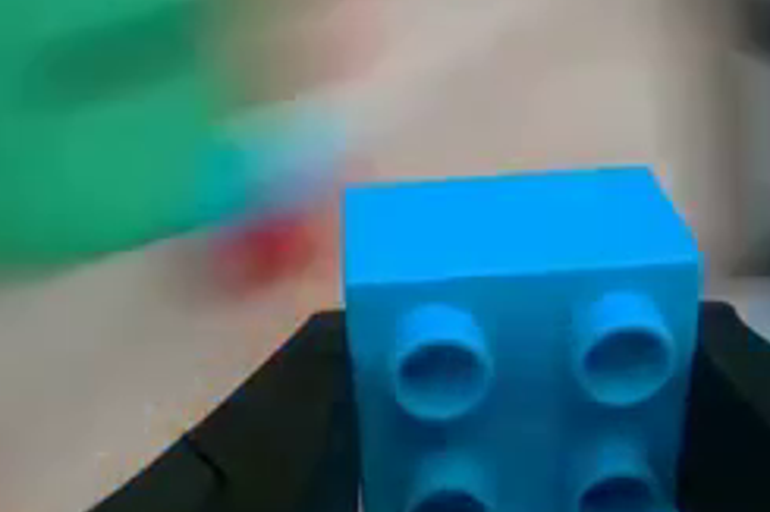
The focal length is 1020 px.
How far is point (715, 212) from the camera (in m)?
0.633
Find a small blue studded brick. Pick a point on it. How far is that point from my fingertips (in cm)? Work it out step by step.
Where the fingertips would meet: pixel (499, 351), depth ~ 11.0 cm
Small blue studded brick: pixel (520, 353), depth ~ 9.0 cm
Ahead = object depth - fingertip depth = 9.0 - 11.0 = -2.0 cm
Right of the fingertips ~ 0.0 cm
Down from the fingertips ~ -0.3 cm
Total distance = sqrt(ahead**2 + right**2 + down**2) = sqrt((-2.0)**2 + 0.0**2 + (-0.3)**2) = 2.0 cm
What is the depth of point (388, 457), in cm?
9.3
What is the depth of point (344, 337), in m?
0.098
